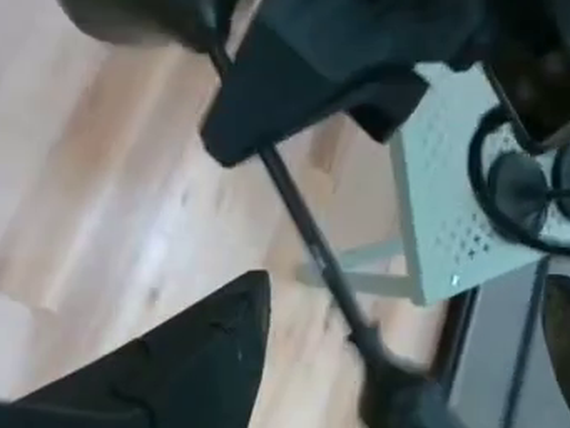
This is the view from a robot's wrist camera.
Input: How much distance separates the camera from the surface at (440, 248) (centimetres)?
Output: 34.4 cm
Input: How much distance separates the camera from the surface at (525, 59) (centimetres)?
Output: 17.5 cm
Input: How much distance separates the camera from the surface at (530, 161) (centimetres)?
Output: 37.7 cm
Input: How much distance separates the camera from the surface at (539, 15) (centimetres)?
Output: 16.4 cm
Input: How much distance separates the camera from the surface at (286, 81) (centimetres)?
Output: 14.3 cm
Input: How much distance separates the camera from the surface at (55, 114) (centimetres)?
Output: 37.6 cm
Input: What's the distance to the surface at (535, 305) from the camera position (centimetres)?
Output: 198.2 cm
